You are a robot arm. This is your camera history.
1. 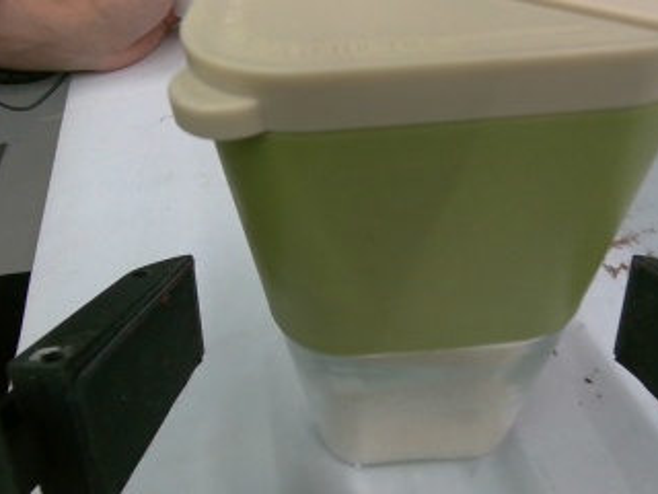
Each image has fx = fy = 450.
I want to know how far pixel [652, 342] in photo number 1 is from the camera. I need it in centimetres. 7.9 cm.
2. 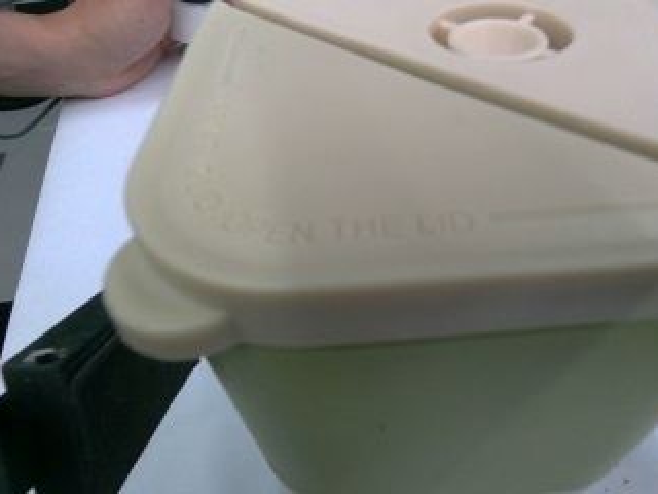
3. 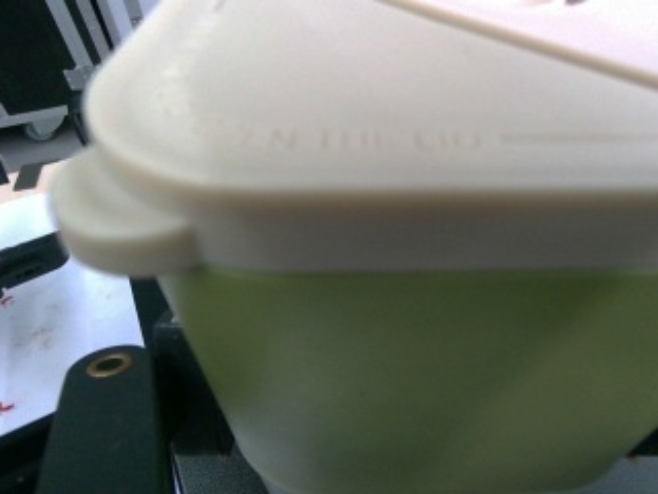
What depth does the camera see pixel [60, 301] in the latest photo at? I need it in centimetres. 36.5 cm.
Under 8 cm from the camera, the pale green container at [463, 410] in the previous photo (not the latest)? Yes.
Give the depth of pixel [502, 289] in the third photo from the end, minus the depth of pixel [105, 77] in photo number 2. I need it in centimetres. -22.8 cm.
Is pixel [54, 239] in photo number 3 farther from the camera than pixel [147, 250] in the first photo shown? Yes.
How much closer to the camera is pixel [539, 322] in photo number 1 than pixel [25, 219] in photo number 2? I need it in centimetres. 121.0 cm.
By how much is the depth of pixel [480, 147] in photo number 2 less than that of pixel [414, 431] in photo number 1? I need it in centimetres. 7.7 cm.
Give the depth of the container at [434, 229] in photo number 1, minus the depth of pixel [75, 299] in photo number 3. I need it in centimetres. -30.9 cm.
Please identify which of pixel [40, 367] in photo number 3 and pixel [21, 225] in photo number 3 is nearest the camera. Pixel [40, 367] in photo number 3.
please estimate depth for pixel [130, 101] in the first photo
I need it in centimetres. 29.2 cm.
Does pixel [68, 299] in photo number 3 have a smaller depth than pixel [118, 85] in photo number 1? No.
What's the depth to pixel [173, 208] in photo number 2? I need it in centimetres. 3.4 cm.
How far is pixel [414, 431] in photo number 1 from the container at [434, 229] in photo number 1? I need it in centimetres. 7.4 cm.
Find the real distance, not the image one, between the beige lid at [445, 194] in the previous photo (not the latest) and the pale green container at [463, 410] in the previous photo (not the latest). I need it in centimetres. 1.9 cm.
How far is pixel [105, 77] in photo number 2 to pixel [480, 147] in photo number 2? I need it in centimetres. 31.7 cm.
